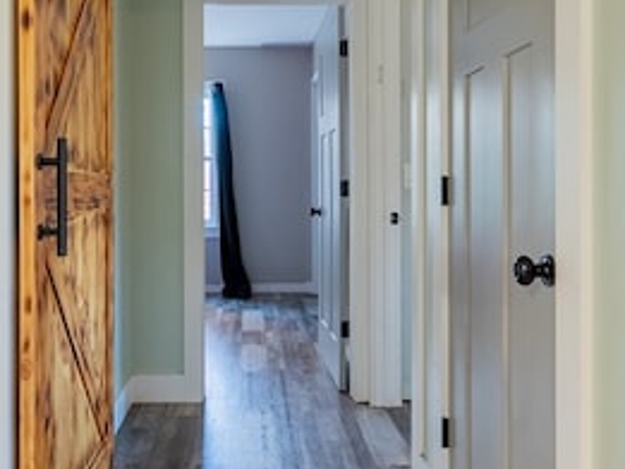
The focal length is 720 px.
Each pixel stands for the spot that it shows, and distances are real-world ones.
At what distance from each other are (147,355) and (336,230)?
1294 mm

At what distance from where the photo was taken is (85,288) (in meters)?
2.39

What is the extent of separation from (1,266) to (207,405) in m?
2.13

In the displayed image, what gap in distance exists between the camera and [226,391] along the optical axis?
13.0 ft

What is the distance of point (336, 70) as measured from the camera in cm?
411

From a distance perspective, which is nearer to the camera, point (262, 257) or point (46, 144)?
point (46, 144)

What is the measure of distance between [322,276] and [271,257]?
287cm

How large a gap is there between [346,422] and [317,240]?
81.9 inches

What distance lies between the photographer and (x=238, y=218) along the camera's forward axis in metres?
7.59

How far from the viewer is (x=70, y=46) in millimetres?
2121

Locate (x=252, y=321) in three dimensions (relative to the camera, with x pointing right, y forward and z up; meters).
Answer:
(-0.53, 6.13, -0.73)

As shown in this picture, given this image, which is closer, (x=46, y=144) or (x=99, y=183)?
(x=46, y=144)

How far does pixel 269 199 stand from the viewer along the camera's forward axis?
763 cm

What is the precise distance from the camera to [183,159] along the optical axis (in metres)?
3.63

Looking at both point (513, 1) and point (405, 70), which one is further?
point (405, 70)

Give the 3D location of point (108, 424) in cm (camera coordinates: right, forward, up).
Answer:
(-81, 280, -75)

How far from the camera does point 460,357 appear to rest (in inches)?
85.5

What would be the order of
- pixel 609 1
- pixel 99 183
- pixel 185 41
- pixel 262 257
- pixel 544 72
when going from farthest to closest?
pixel 262 257 > pixel 185 41 > pixel 99 183 > pixel 544 72 > pixel 609 1

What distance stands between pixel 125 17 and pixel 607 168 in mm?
2818

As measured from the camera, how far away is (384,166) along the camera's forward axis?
142 inches

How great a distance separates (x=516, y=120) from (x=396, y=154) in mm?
1894

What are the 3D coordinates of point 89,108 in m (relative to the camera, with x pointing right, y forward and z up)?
(-0.79, 2.43, 0.44)

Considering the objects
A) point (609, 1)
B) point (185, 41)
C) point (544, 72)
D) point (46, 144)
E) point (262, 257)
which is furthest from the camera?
point (262, 257)
